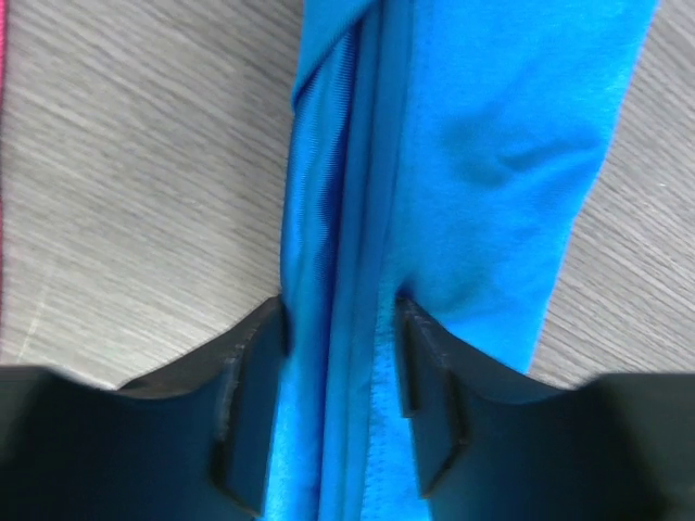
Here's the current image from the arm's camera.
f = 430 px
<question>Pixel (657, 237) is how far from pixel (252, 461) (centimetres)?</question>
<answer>14.9 cm</answer>
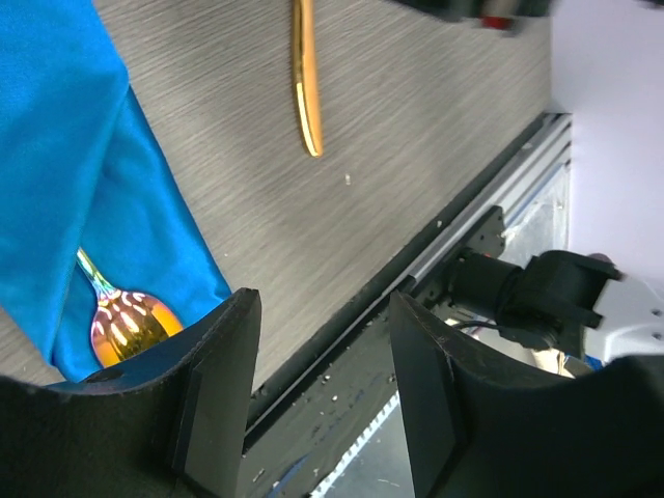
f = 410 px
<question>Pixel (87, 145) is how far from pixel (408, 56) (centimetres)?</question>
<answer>24.8 cm</answer>
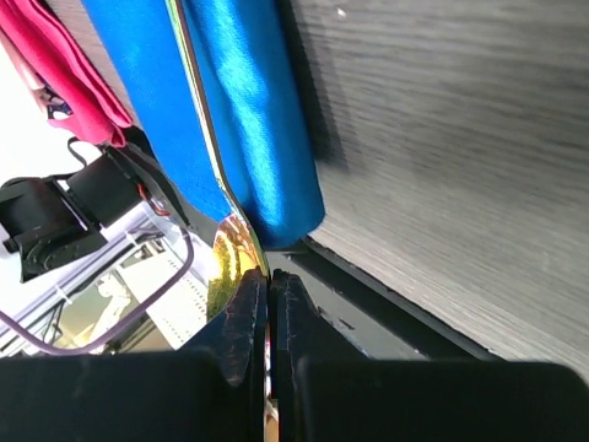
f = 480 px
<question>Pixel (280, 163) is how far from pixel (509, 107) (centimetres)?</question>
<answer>6.1 cm</answer>
